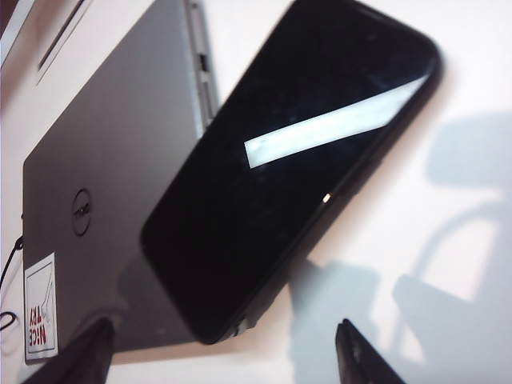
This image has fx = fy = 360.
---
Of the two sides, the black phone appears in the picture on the right.
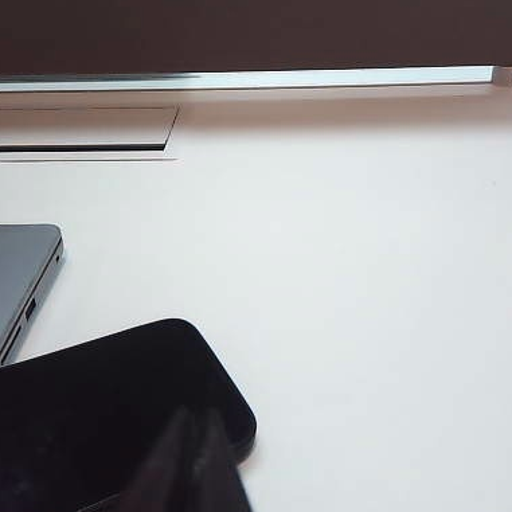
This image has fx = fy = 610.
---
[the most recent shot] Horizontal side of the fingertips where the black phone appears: left
